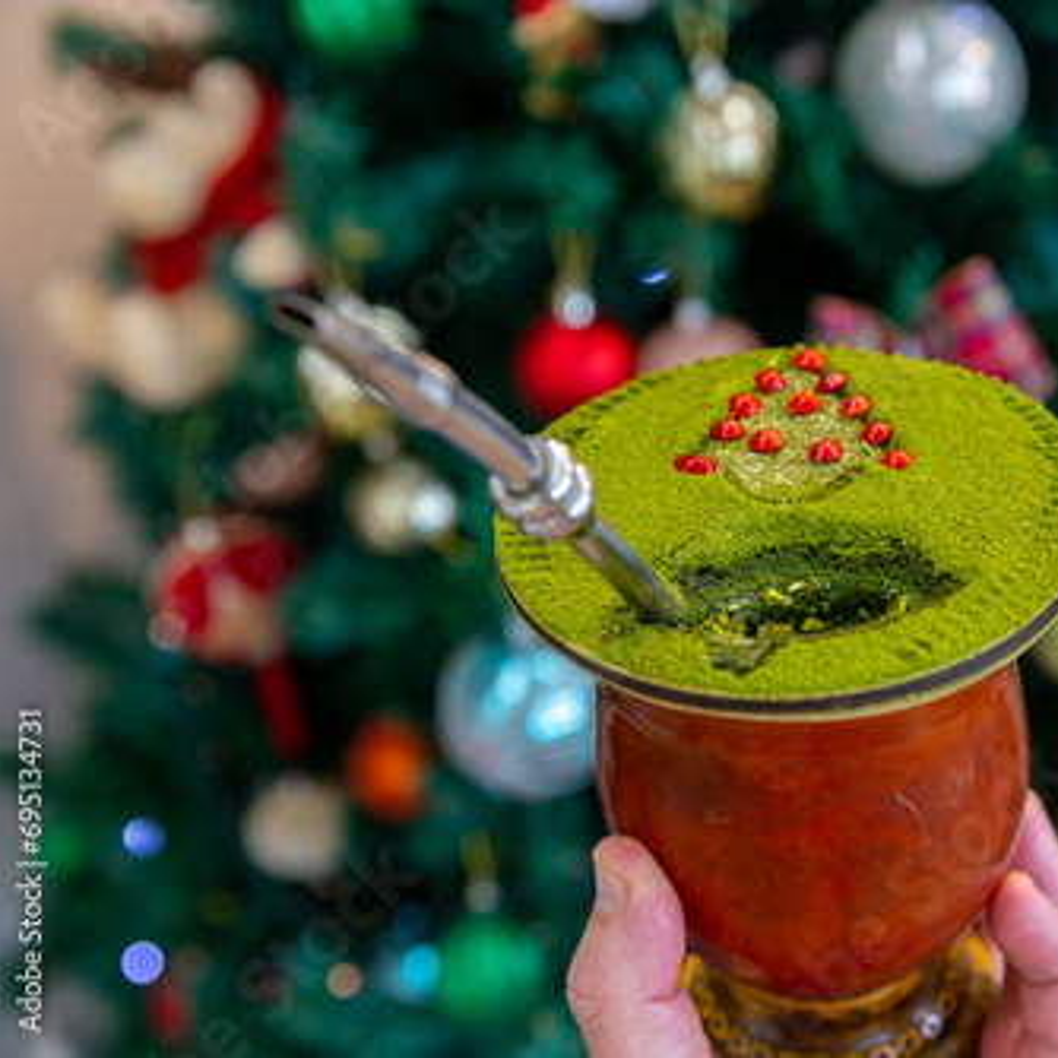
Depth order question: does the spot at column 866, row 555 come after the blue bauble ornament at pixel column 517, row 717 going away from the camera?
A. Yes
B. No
B. No
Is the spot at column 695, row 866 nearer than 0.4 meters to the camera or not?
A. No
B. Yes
A. No
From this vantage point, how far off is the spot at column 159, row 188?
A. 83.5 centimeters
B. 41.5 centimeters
A. 83.5 centimeters
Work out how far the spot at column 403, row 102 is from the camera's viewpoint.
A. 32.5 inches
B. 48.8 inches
A. 32.5 inches
